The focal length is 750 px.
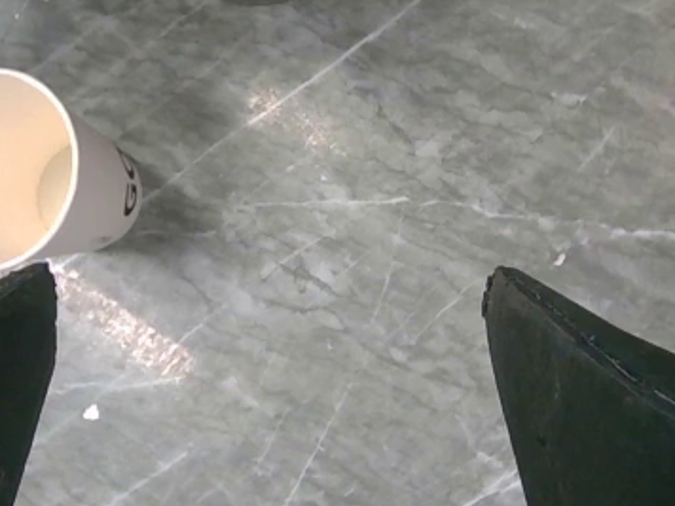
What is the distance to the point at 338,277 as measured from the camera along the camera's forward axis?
0.399 m

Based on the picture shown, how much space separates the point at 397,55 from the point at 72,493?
298 millimetres

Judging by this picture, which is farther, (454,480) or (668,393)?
(454,480)

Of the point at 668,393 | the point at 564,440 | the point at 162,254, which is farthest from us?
the point at 162,254

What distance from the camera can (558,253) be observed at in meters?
0.387

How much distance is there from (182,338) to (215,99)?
0.437 feet

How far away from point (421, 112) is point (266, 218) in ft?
0.332

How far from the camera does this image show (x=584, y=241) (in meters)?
0.386

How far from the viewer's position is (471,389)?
39.0 centimetres

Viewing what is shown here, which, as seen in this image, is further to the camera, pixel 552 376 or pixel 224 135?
pixel 224 135

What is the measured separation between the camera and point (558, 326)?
0.372ft

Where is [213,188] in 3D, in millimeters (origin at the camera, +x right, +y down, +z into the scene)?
(-69, -36, 408)

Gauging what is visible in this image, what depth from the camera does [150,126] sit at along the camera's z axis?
0.413m

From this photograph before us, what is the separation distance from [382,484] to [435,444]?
0.034m

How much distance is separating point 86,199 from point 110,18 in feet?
0.495

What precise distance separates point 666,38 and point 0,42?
0.373 metres

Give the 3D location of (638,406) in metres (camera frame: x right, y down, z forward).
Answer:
(0.034, 0.017, 0.087)

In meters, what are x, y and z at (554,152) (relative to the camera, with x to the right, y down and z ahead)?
(0.112, -0.052, 0.389)

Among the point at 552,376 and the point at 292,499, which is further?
the point at 292,499

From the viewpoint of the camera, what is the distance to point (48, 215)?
1.364 ft

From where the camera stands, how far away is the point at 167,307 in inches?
16.10

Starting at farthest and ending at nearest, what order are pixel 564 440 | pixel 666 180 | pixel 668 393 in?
pixel 666 180, pixel 564 440, pixel 668 393

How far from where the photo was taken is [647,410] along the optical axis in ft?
0.278
